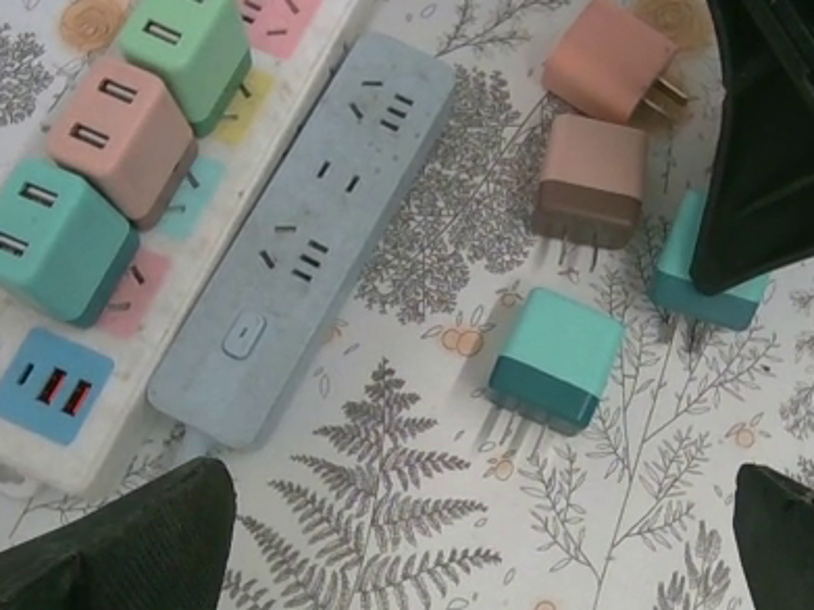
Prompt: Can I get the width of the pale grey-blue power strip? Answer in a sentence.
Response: My estimate is 0.046 m.

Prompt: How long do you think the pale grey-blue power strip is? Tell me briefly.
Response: around 0.172 m

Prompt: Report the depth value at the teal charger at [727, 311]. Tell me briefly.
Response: 0.319 m from the camera.

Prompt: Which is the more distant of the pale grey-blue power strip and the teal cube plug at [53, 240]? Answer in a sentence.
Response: That's the pale grey-blue power strip.

